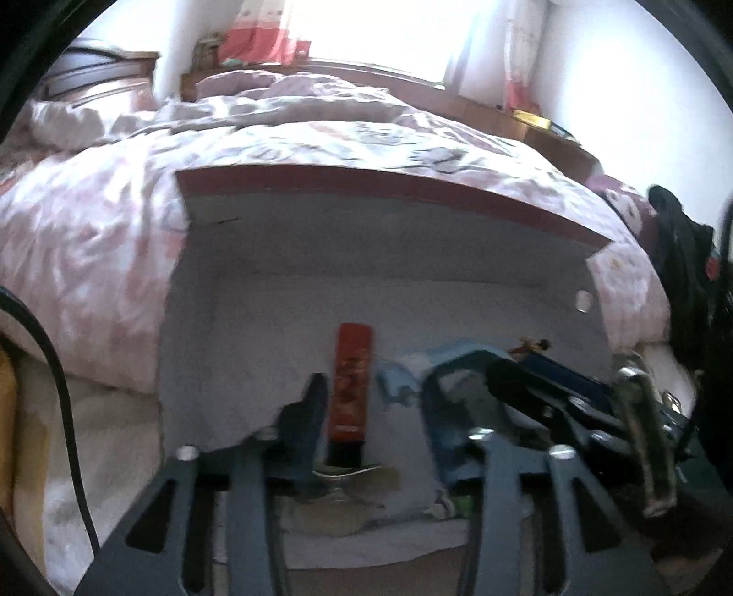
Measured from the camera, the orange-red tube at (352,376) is 5.9 in away.
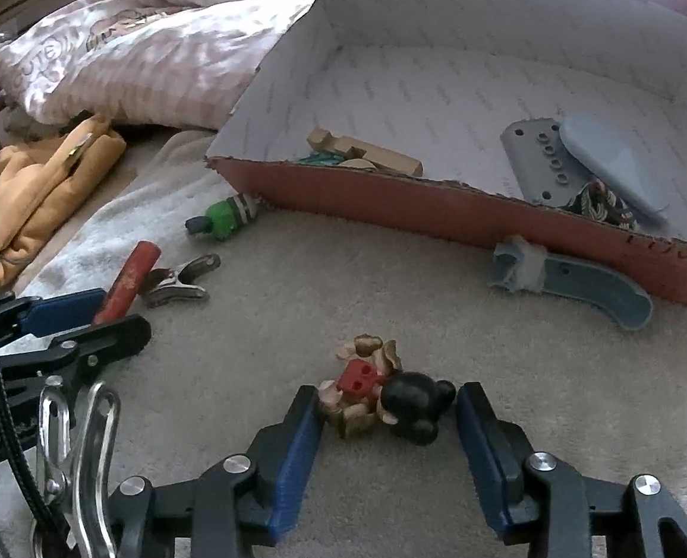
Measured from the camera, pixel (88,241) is 9.7 in away.
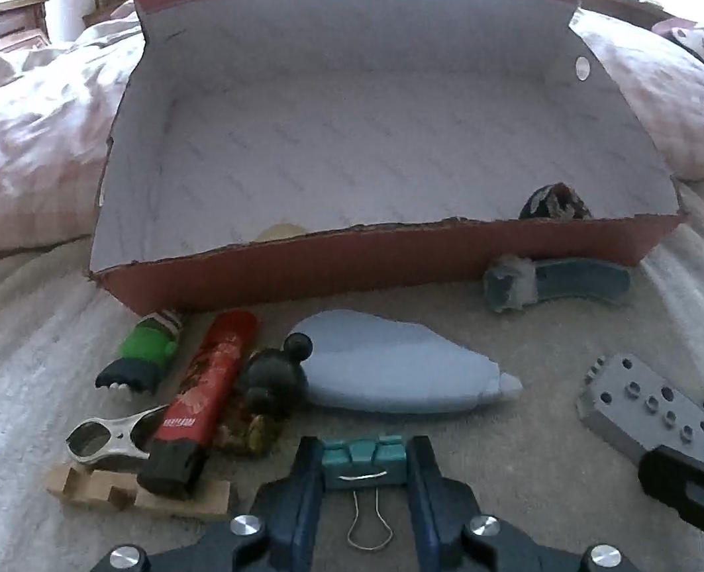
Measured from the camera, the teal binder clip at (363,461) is 4.3 in away.
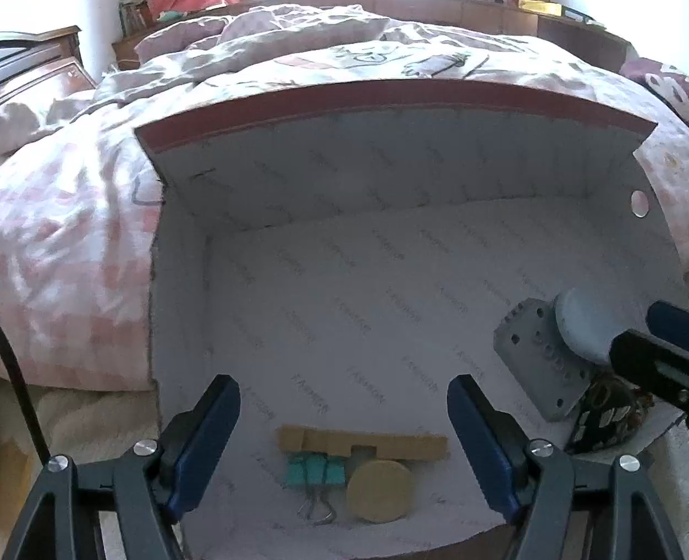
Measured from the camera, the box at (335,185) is 6.4 in away.
